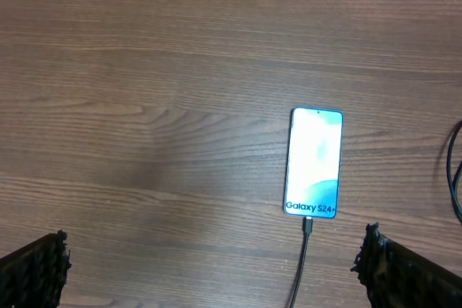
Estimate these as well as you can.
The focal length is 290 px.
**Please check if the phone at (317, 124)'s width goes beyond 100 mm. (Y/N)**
N

